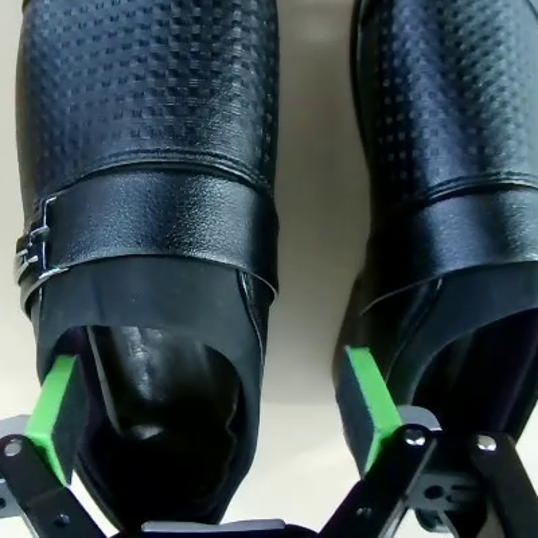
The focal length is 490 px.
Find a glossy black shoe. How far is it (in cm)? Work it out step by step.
Pixel: (147, 66)
Endpoints: (24, 210), (275, 210)
Size in the image = 275 - 24 = 251 px
True size ≈ 7.4 cm
Distance = focal length · true size / size in the image = 490 · 7.4 / 251 = 14.4 cm
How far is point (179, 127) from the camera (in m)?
0.131
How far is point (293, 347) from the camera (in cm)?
22.9
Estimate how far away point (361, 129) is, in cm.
18.3
